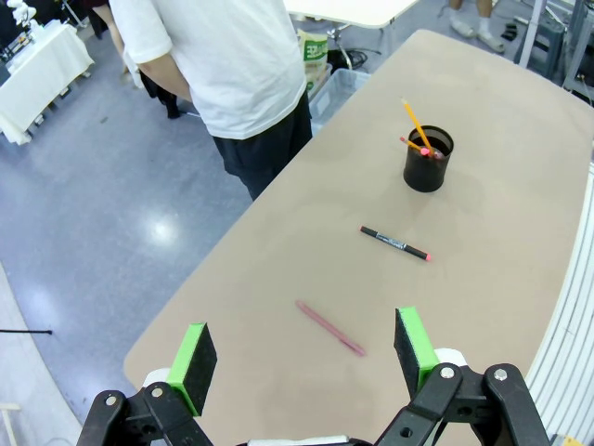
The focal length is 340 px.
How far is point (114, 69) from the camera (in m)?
2.99
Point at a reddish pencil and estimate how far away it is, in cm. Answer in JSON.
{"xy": [329, 326], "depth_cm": 52.9}
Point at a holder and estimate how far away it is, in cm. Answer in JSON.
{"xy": [426, 167], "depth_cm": 55.4}
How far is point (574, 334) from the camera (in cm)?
53.6
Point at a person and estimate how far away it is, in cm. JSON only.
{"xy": [223, 64], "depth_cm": 70.7}
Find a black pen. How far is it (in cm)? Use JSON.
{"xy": [395, 242], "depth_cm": 57.1}
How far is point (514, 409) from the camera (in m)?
0.07
